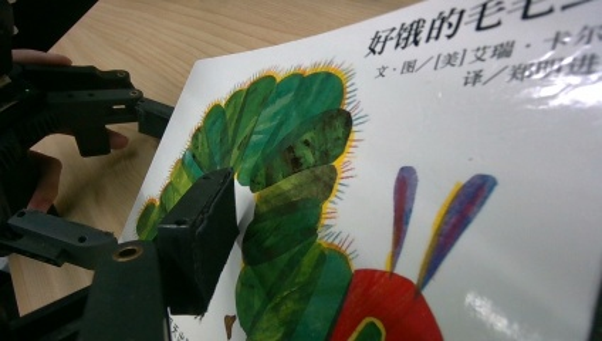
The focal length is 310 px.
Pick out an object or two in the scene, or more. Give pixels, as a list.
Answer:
- cover (426,176)

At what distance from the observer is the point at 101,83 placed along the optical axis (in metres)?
0.195

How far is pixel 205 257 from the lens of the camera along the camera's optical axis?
0.073 meters

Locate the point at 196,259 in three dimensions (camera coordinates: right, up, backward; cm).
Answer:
(-2.3, -2.0, -6.9)

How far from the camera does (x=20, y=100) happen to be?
162 mm

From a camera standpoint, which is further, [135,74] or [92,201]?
[135,74]

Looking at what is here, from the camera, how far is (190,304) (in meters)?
0.071

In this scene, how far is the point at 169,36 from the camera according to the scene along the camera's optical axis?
0.960 feet

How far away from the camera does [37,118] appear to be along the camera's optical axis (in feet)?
0.555

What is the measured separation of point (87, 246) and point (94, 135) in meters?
0.100

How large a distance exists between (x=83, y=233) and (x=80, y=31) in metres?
0.394

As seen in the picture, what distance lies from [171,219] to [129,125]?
0.217m

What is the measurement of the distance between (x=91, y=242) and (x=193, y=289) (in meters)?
0.083

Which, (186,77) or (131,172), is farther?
(186,77)

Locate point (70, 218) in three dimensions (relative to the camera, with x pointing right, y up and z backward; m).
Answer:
(-0.173, -0.036, -0.231)

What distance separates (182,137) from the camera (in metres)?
0.182

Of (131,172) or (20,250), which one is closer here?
(20,250)

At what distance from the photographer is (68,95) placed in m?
0.180
